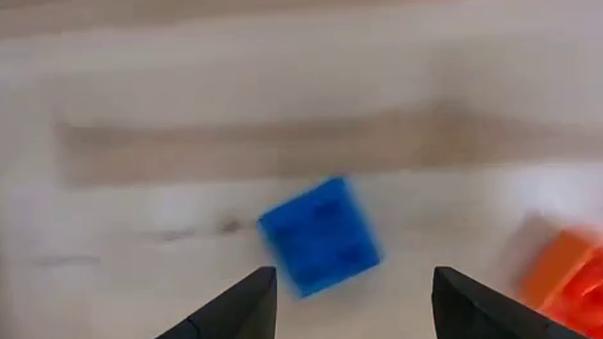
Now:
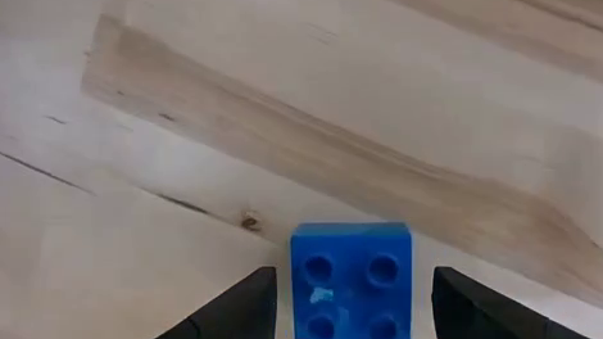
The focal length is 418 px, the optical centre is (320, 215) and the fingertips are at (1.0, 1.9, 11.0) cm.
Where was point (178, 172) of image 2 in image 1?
[165, 214]
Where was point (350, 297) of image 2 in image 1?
[319, 245]
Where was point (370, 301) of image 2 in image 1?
[330, 237]
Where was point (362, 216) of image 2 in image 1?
[308, 183]
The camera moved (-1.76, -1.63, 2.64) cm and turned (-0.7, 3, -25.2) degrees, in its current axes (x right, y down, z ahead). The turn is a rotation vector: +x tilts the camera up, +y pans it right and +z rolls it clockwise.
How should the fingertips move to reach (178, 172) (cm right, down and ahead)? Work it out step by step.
Same point in image 1: (165, 214)
Lens distortion: small
Without the rotation = (165, 214) rotated by (0.7, -3, 25.2) degrees = (157, 137)
Parallax in y = 137 - 172 = -35 px
Pixels from centre = 137 - 215 = -78 px
Depth = (focal length · move down - pixels from centre · move ahead) / parallax = (418 · (-1.63) - (-78) · 2.64) / (-35) = (-681.34 - (-205.92)) / (-35) = -475.42 / (-35) = 13.6 cm
Right of the camera = (x - centre x) · depth / focal length = (178 - 320) · 13.6 / 418 = -4.6 cm
Down from the camera = (y - centre y) · depth / focal length = (172 - 215) · 13.6 / 418 = -1.4 cm
Offset = (right, down, depth) - fingertips = (-4.6, -1.4, 13.6) - (1.0, 1.9, 11.0) = (-5.6, -3.3, 2.6) cm
Between the fingers? no
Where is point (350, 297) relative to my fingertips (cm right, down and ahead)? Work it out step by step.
Same point in image 1: (319, 245)
Lens distortion: small
Without the rotation = (319, 245) rotated by (0.7, -3, 25.2) degrees = (286, 232)
Parallax in y = 232 - 297 = -65 px
Pixels from centre = 232 - 215 = 17 px
Depth = (focal length · move down - pixels from centre · move ahead) / parallax = (418 · (-1.63) - 17 · 2.64) / (-65) = (-681.34 - 44.88) / (-65) = -726.22 / (-65) = 11.2 cm
Right of the camera = (x - centre x) · depth / focal length = (350 - 320) · 11.2 / 418 = 0.8 cm
Down from the camera = (y - centre y) · depth / focal length = (297 - 215) · 11.2 / 418 = 2.2 cm
Offset = (right, down, depth) - fingertips = (0.8, 2.2, 11.2) - (1.0, 1.9, 11.0) = (-0.2, 0.3, 0.2) cm
Between the fingers? yes
